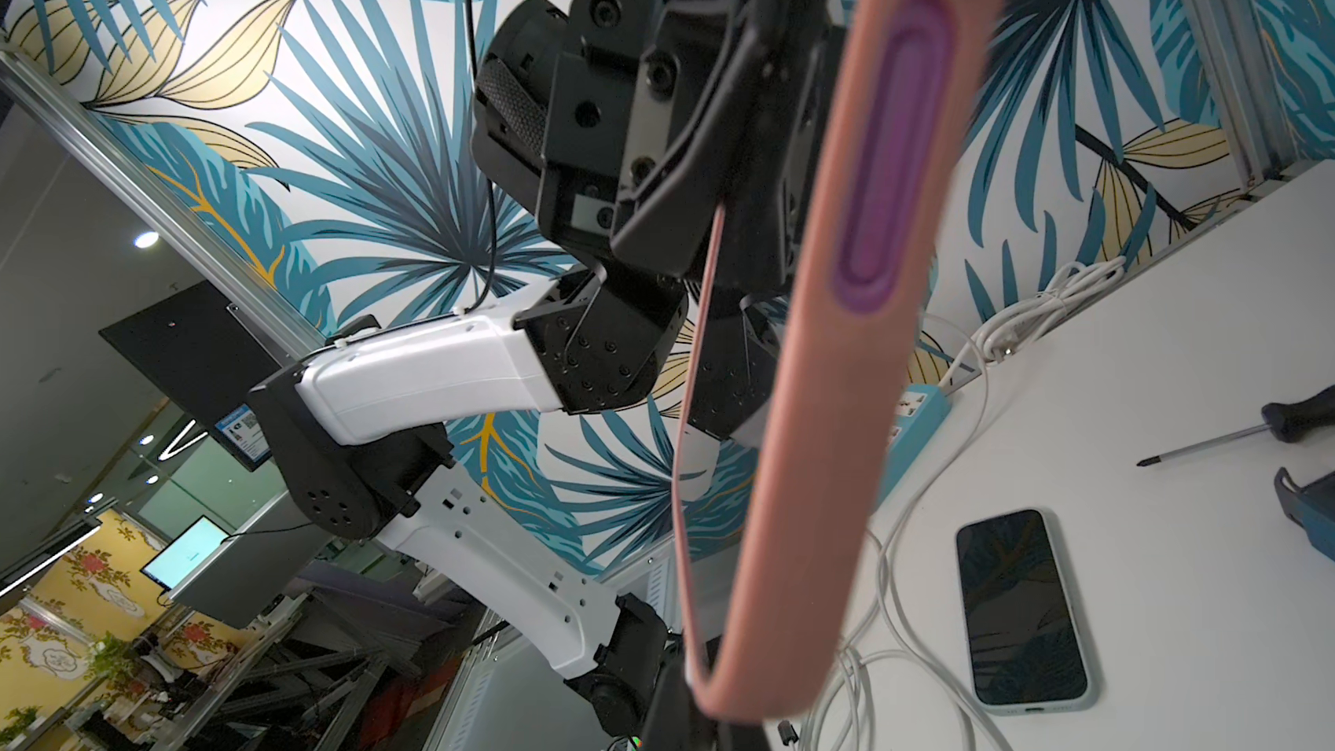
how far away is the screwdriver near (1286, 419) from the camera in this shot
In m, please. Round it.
It's 0.35 m away.
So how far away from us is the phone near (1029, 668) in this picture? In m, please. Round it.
Approximately 0.36 m.
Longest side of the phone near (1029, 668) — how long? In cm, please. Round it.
It measures roughly 14 cm.
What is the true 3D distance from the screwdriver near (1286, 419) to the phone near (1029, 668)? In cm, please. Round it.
About 23 cm, straight-line.
